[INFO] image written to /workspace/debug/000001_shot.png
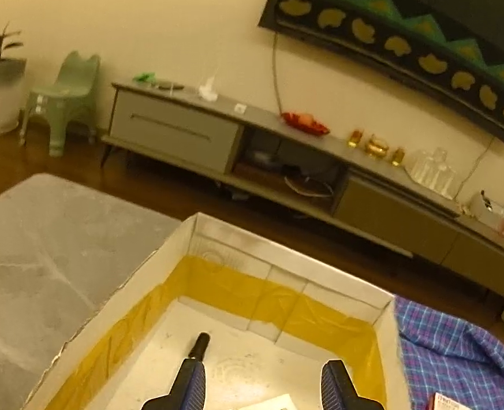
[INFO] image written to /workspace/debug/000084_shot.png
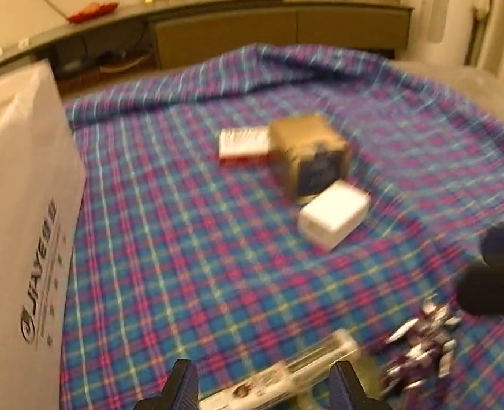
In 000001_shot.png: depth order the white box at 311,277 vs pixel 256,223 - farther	Pixel 256,223.
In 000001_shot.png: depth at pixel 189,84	1.76 m.
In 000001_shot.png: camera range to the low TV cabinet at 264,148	1.81 m.
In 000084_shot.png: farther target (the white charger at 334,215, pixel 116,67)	Pixel 116,67.
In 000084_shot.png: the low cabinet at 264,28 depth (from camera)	1.34 m.
